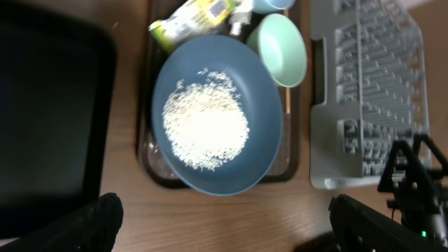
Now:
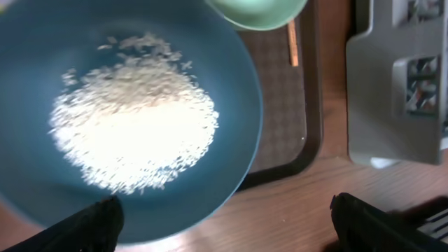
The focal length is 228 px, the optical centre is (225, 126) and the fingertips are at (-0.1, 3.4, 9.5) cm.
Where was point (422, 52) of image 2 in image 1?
[351, 117]
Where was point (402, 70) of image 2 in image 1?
[341, 125]
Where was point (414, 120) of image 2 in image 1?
[348, 154]
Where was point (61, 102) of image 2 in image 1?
[171, 97]
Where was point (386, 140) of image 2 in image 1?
[334, 166]
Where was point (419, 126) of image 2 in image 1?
[351, 158]
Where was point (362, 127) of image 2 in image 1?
[319, 159]
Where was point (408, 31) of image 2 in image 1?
[344, 106]
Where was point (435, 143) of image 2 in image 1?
[360, 167]
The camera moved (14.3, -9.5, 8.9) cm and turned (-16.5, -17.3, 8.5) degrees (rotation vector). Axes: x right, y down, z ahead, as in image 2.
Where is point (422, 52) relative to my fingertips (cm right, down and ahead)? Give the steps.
In image 1: (351, 117)
Lens distortion: small
Corrected for the turn = (351, 117) rotated by (16.5, 17.3, -8.5) degrees = (470, 3)
Disparity in y = 3 - 52 = -49 px
Pixels from centre = 3 - 126 = -123 px
Depth = (focal length * move down - pixels from centre * move ahead) / disparity = (228 * (-9.5) - (-123) * 8.9) / (-49) = (-2166 - (-1094.7)) / (-49) = -1071.3 / (-49) = 21.9 cm
Right of the camera: about 19.2 cm
Down from the camera: about -7.3 cm
From the fingertips = (right, down, depth) - fingertips = (19.2, -7.3, 21.9) - (-0.1, 3.4, 9.5) = (19.3, -10.7, 12.4) cm
Would the fingertips close on that exact spot? no
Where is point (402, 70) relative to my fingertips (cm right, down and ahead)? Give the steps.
In image 1: (341, 125)
Lens distortion: small
Corrected for the turn = (341, 125) rotated by (16.5, 17.3, -8.5) degrees = (452, 18)
Disparity in y = 18 - 70 = -52 px
Pixels from centre = 18 - 126 = -108 px
Depth = (focal length * move down - pixels from centre * move ahead) / disparity = (228 * (-9.5) - (-108) * 8.9) / (-52) = (-2166 - (-961.2)) / (-52) = -1204.8 / (-52) = 23.2 cm
Right of the camera: about 18.2 cm
Down from the camera: about -5.8 cm
From the fingertips = (right, down, depth) - fingertips = (18.2, -5.8, 23.2) - (-0.1, 3.4, 9.5) = (18.3, -9.2, 13.7) cm
Would the fingertips close on that exact spot? no
